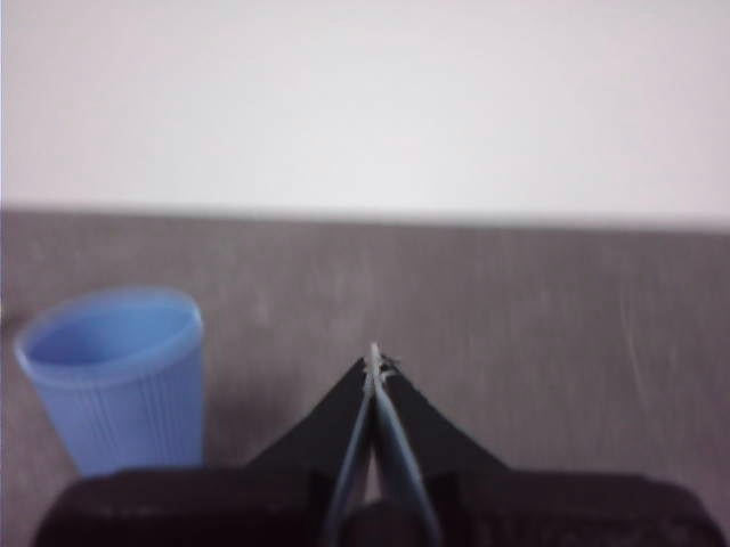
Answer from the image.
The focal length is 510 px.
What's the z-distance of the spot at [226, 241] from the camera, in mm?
Approximately 713 mm

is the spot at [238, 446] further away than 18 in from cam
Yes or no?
No

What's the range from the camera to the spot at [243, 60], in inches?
Approximately 27.3 in

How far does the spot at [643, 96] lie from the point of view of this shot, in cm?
Approximately 65.1 cm

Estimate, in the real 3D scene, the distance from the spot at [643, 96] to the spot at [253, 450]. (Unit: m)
Approximately 0.624 m

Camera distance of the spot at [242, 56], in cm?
Approximately 69.2 cm

